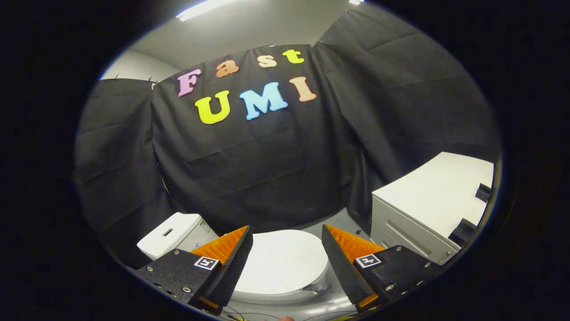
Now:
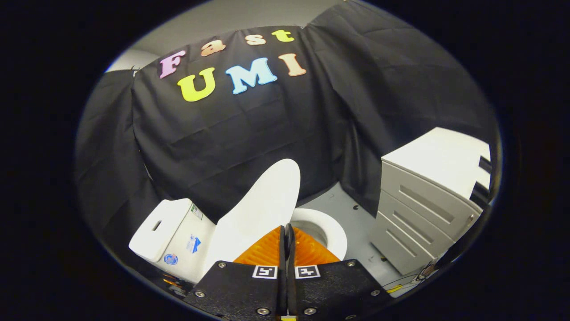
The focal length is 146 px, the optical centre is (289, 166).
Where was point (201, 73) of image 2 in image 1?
[217, 95]
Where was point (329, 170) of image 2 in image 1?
[337, 196]
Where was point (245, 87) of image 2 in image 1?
[257, 113]
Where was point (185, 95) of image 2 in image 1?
[202, 117]
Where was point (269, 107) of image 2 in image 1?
[280, 133]
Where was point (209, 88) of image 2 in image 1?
[224, 112]
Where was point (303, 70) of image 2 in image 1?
[313, 95]
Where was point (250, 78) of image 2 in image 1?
[263, 104]
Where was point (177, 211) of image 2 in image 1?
[186, 223]
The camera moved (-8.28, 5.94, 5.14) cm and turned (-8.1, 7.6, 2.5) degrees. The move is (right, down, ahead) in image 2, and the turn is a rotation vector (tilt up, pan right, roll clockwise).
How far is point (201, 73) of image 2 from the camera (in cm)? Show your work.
Same point in image 1: (217, 95)
Lens distortion: too large to triangulate
Depth by eye ≈ 76.6 cm
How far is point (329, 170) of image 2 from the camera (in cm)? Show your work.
Same point in image 1: (337, 196)
Lens distortion: too large to triangulate
Depth by eye ≈ 124.6 cm
